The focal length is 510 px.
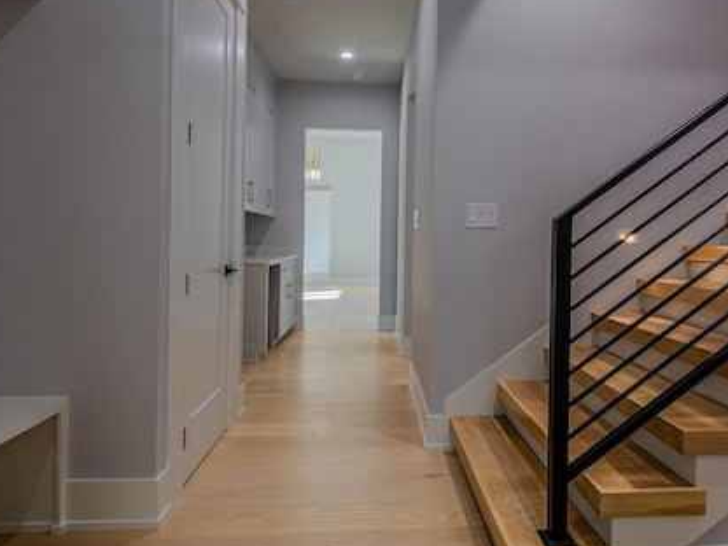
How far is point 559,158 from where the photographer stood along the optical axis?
8.50ft

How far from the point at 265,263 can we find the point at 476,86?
2561 mm

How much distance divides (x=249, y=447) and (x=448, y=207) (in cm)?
165

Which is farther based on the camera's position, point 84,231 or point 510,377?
point 510,377

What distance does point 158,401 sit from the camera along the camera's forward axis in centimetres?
204

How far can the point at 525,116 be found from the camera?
2573 mm

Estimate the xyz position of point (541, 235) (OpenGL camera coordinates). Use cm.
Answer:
(94, 20, -260)

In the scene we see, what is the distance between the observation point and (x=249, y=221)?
579 cm

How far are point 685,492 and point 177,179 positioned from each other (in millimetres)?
2104

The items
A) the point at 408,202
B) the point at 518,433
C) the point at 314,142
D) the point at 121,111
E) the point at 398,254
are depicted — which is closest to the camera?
the point at 121,111

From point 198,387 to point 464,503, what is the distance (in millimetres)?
1330

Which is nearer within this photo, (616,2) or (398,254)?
(616,2)

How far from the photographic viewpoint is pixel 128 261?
2.01m

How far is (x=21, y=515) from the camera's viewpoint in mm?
2031

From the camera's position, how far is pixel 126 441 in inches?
80.2

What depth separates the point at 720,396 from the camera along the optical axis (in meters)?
1.76

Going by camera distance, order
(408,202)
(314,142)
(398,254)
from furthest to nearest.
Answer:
(314,142) > (398,254) > (408,202)

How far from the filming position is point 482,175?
2592 millimetres

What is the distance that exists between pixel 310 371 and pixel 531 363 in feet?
6.76

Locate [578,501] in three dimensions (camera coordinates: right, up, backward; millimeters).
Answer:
(753, -794, -1772)

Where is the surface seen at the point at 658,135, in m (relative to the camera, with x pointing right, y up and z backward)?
(1.57, 0.73, -2.57)

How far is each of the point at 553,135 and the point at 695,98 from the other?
796 mm

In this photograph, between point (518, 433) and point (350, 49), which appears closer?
point (518, 433)
